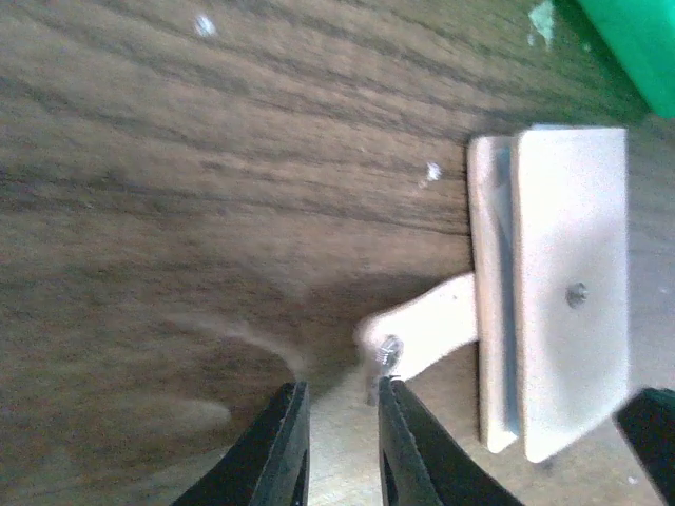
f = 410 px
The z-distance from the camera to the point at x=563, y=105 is 155 mm.
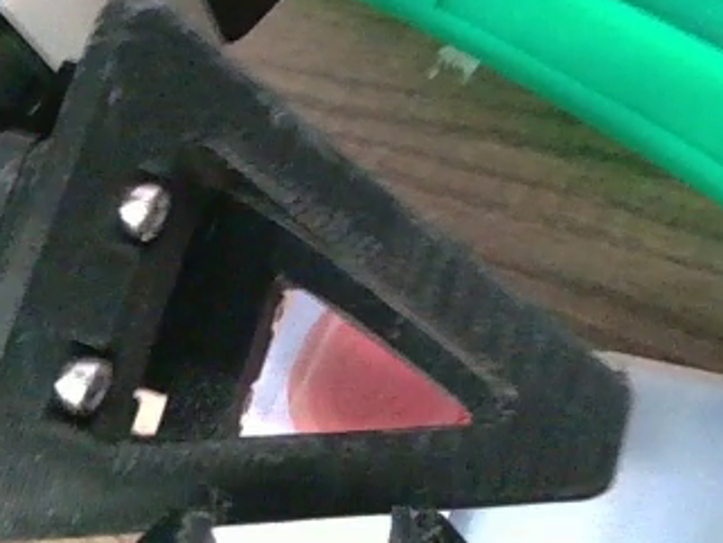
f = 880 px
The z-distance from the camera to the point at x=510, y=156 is 252 mm.
